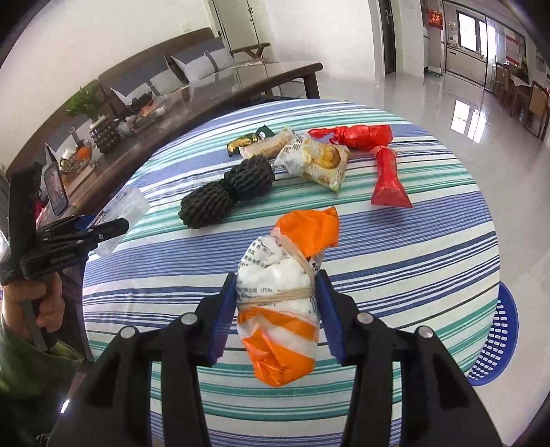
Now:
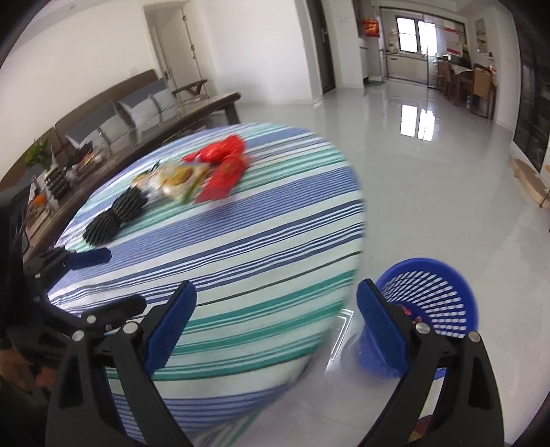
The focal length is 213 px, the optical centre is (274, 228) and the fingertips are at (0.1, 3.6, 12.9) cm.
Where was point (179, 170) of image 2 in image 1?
[323, 149]
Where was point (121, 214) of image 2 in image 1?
[244, 191]
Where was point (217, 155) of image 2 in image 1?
[363, 142]
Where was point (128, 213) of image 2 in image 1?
[255, 191]
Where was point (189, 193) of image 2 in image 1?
[341, 180]
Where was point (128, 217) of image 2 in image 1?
[249, 196]
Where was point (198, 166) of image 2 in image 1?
[341, 149]
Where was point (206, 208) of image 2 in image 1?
[369, 206]
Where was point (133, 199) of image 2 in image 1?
[265, 174]
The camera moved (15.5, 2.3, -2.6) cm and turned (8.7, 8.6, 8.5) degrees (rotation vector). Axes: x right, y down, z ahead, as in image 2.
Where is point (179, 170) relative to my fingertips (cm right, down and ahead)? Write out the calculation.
Match in image 1: (323, 149)
Lens distortion: too large to triangulate
Estimated depth ≈ 28.9 cm
Right of the camera ≈ -14.4 cm
Down from the camera ≈ -8.8 cm
From the fingertips = (right, down, depth) - fingertips = (-14.4, -8.8, 28.9) - (0.1, 3.6, 12.9) = (-14.5, -12.4, 16.0) cm
If I closed now, would that point be between the fingertips? no
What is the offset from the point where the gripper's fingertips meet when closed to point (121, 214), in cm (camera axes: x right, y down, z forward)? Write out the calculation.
Match in image 1: (244, 191)
Lens distortion: too large to triangulate
Estimated depth ≈ 25.4 cm
Right of the camera ≈ -22.7 cm
Down from the camera ≈ -2.1 cm
From the fingertips = (right, down, depth) - fingertips = (-22.7, -2.1, 25.4) - (0.1, 3.6, 12.9) = (-22.8, -5.7, 12.5) cm
If I closed now, would that point be between the fingertips? no
